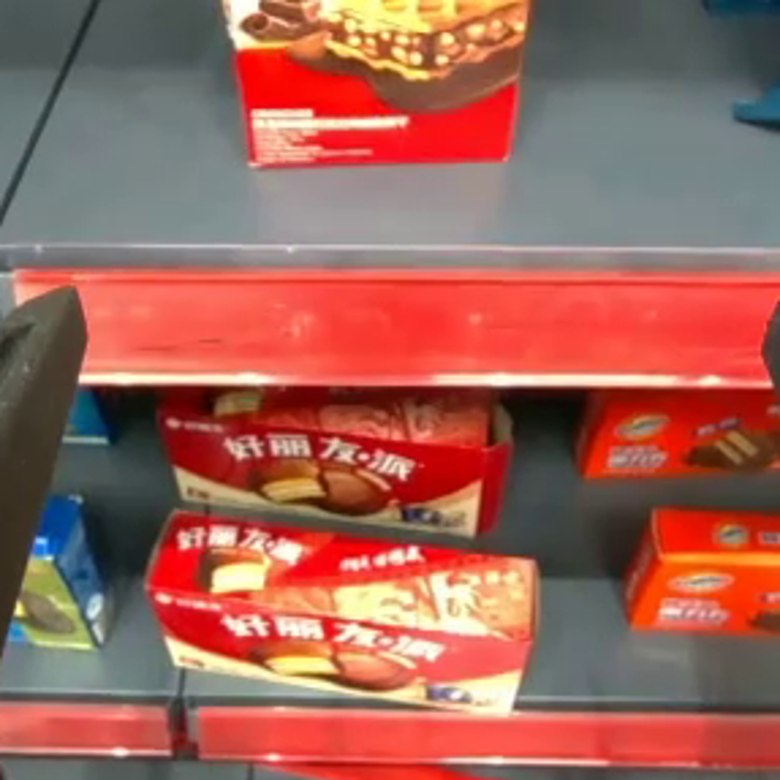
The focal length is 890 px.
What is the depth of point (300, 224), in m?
0.305
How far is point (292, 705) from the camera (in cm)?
60.4
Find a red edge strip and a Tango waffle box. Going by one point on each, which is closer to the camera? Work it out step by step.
Red edge strip: at (664, 740), depth ≈ 61.4 cm
Tango waffle box: at (392, 621), depth ≈ 52.5 cm
Compare the depths: 52.5 < 61.4
Answer: Tango waffle box
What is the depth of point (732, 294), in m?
0.291
